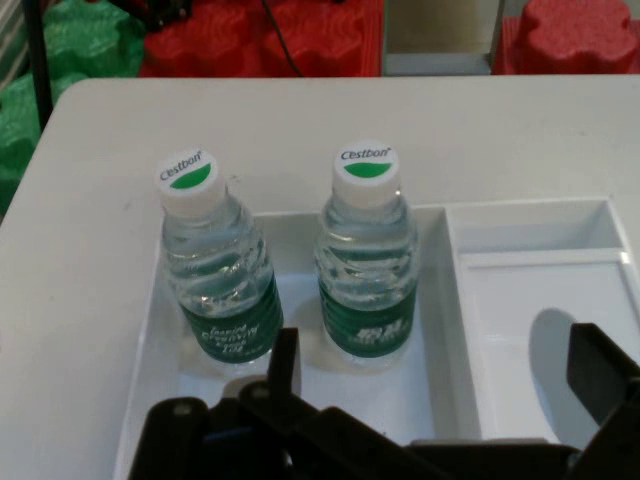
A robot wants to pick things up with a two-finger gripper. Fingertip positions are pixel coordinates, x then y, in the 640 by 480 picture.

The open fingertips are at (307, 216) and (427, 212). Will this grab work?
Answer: Yes

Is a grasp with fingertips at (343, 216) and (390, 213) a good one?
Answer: No

